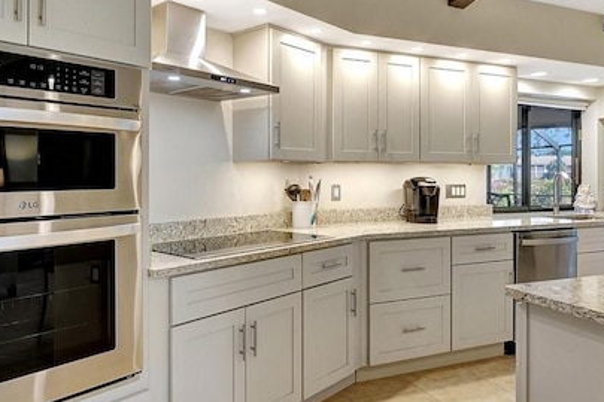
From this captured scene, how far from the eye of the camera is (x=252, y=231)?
10.5 feet

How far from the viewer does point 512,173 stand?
4.60m

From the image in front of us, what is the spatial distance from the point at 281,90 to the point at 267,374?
1600 millimetres

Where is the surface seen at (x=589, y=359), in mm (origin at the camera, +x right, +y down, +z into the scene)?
(728, 402, 1273)

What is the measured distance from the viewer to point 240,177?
10.4ft

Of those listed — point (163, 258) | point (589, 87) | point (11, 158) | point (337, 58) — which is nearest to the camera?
point (11, 158)

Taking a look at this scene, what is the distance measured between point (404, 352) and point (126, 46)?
2445 millimetres

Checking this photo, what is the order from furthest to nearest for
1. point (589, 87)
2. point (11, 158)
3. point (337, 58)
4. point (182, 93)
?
point (589, 87) → point (337, 58) → point (182, 93) → point (11, 158)

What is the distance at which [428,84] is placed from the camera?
12.4 ft

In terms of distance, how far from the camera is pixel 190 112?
2907mm

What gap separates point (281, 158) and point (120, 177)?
4.21 ft

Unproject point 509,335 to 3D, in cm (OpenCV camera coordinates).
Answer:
(149, 97, 364)

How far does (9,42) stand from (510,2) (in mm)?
3460

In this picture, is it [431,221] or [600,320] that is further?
[431,221]

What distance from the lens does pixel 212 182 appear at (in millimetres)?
3017

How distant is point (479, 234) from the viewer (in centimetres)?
350

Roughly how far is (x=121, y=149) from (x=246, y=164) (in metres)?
1.39

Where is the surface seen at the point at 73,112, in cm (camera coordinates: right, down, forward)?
(-76, -29, 172)

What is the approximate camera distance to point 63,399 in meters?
1.68

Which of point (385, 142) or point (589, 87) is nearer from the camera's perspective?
point (385, 142)

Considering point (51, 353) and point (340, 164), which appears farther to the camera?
point (340, 164)

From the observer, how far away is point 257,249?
243 centimetres

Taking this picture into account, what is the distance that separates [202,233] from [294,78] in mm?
1080
